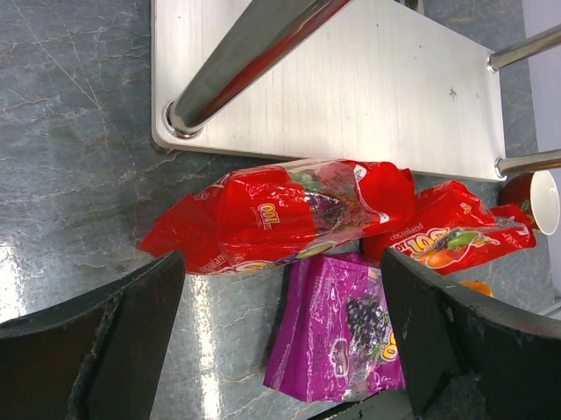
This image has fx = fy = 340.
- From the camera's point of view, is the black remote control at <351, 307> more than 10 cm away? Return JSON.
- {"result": null}
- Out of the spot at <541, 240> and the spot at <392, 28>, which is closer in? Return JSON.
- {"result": "spot at <392, 28>"}
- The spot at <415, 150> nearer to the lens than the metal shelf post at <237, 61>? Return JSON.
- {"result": false}
